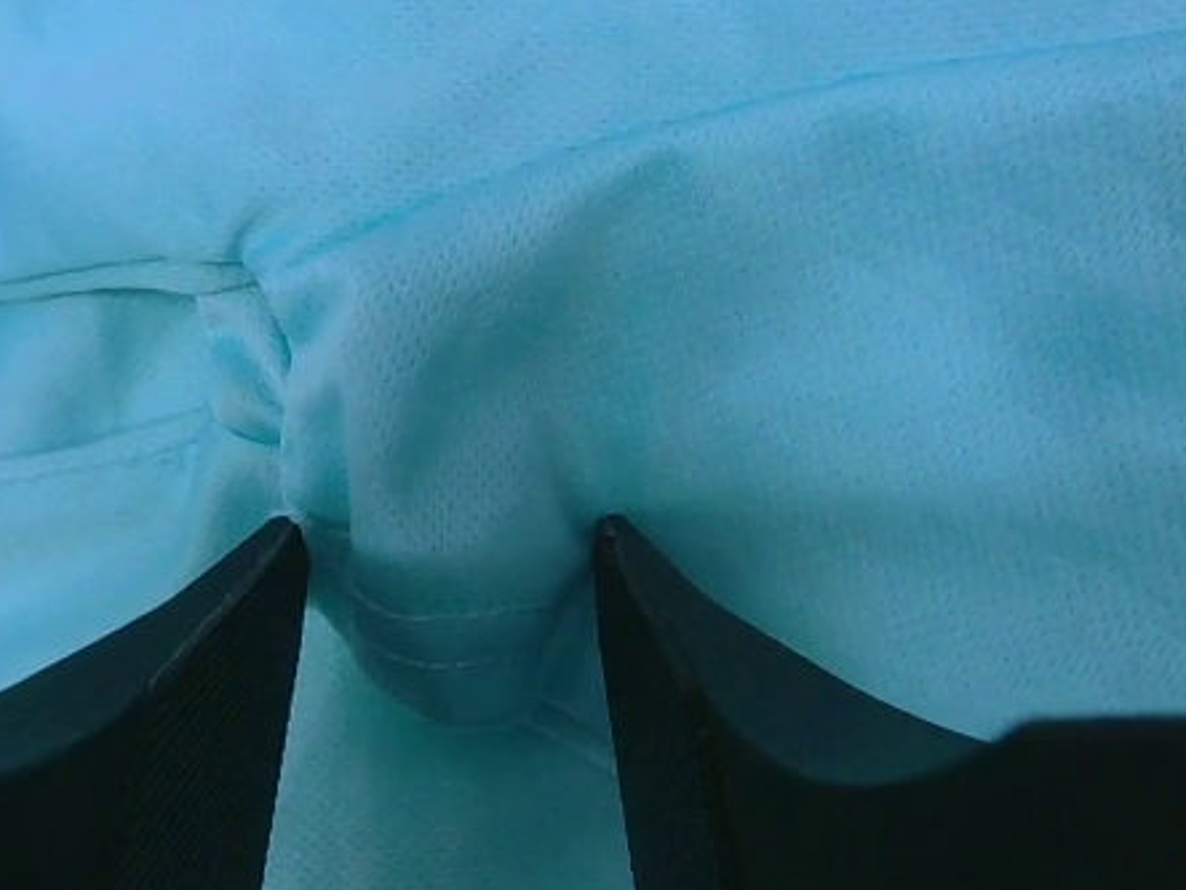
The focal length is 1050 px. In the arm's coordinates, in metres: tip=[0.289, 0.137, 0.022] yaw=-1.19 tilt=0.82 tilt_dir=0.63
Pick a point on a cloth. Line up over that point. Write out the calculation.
Cloth: at (789, 161)
Where the gripper would land: (442, 545)
Gap right in the picture: about 0.047 m
Gap up in the picture: about 0.052 m
Picture right, in the arm's axes = (cos(yaw), sin(yaw)) = (cos(-1.19), sin(-1.19)) = (0.372, -0.928)
Picture up, in the arm's axes = (-sin(yaw), cos(yaw)) = (0.928, 0.372)
Move = gap right * picture right + gap up * picture up = 0.047 * (0.372, -0.928) + 0.052 * (0.928, 0.372) = (0.066, -0.024) m
Target = tip + move = (0.289, 0.137) + (0.066, -0.024) = (0.355, 0.113) m
Length of the move = sqrt(0.066^2 + (-0.024)^2) = 0.070 m
Lined up already (within 0.02 m)? 0.070 >= 0.02, so no
